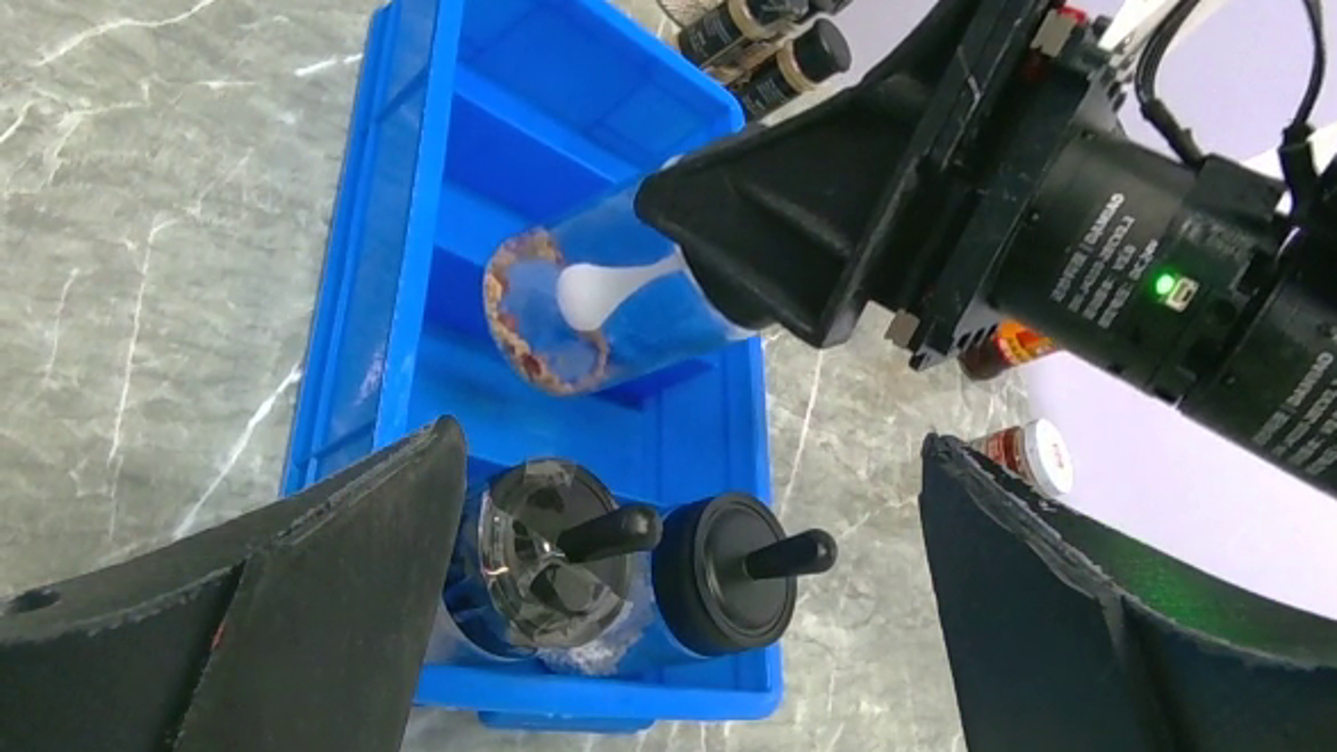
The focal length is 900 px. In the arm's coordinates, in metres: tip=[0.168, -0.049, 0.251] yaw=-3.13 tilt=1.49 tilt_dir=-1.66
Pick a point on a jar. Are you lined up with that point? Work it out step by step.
Jar: at (597, 304)
Going straight down, the gripper lands at: (137, 655)
Gap right in the image ≈ 0.051 m
Gap up in the image ≈ 0.097 m
Image right, in the arm's axes = (cos(yaw), sin(yaw)) = (cos(-3.13), sin(-3.13)) = (-1.000, -0.012)
Image up, in the arm's axes = (-sin(yaw), cos(yaw)) = (0.012, -1.000)
Move = gap right · image right + gap up · image up = 0.051 · (-1.000, -0.012) + 0.097 · (0.012, -1.000) = (-0.050, -0.098) m
Goal = tip + move = (0.168, -0.049) + (-0.050, -0.098) = (0.118, -0.147) m
Length of the move = √((-0.050)² + (-0.098)²) = 0.110 m
Lined up (within 0.02 m)? 0.110 ≥ 0.02, so no
